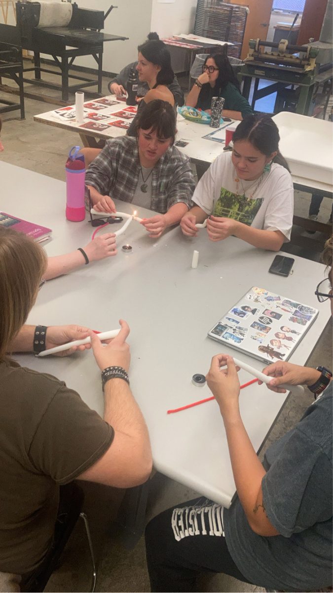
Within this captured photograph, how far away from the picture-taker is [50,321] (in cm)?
130

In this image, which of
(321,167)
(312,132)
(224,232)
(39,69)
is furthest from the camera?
(39,69)

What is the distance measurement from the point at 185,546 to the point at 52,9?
6616mm

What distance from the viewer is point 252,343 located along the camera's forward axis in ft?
4.19

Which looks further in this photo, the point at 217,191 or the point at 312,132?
the point at 312,132

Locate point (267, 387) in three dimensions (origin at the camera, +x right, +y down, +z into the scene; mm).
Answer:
(262, 234, 1143)

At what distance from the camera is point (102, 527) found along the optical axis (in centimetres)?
158

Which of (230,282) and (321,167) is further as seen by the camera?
(321,167)

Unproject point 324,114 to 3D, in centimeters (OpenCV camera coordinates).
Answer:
(183, -210, 511)

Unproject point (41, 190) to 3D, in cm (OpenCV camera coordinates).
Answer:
(-58, -49, 204)

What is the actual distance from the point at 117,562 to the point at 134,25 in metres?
7.30

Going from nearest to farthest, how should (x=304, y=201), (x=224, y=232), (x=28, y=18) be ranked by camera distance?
1. (x=224, y=232)
2. (x=304, y=201)
3. (x=28, y=18)

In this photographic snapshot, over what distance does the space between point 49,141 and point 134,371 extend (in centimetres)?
443

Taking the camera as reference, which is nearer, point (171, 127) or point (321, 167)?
point (171, 127)

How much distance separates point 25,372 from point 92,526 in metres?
1.03

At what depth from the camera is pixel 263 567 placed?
0.93m

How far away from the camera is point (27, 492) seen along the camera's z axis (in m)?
0.87

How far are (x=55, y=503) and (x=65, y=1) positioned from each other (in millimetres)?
7272

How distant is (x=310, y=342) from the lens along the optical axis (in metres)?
1.34

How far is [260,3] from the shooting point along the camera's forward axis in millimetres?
7004

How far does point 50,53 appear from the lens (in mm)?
5887

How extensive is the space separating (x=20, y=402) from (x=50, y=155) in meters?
4.25

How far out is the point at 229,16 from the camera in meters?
6.83
